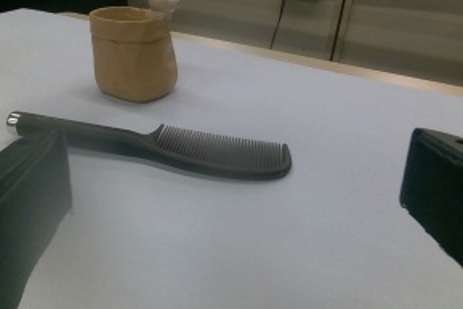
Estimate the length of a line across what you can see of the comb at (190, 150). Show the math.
Real span ≈ 21.7 cm
Endpoints: (6, 121), (290, 166)
Apparent span = √((290 - 6)² + (166 - 121)²) = 288 px
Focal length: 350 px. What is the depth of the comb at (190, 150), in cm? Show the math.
Depth = focal length × real span / apparent span = 350 × 21.7 / 288 = 26.4 cm
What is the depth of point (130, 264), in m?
0.18
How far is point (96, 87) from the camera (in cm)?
36.5
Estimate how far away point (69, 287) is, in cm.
16.5
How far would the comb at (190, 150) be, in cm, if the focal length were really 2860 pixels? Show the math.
Depth = focal length × real span / apparent span = 2860 × 21.7 / 288 = 215.5 cm
